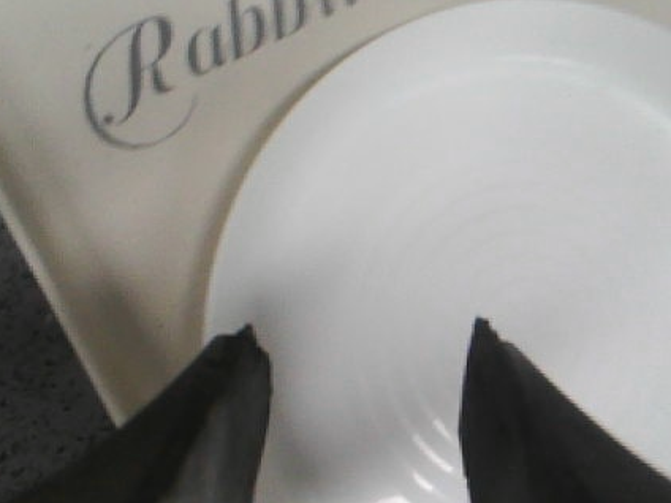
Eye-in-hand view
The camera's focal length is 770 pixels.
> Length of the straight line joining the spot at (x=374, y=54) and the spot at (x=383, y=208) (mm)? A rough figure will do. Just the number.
43
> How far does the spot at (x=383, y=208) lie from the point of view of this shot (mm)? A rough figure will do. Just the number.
217
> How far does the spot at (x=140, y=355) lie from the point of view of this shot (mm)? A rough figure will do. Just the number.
201
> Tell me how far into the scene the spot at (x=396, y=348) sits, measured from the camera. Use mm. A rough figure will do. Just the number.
213
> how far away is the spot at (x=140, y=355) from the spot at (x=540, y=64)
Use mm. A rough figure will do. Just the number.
140
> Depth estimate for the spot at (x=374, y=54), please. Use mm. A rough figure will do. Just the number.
213
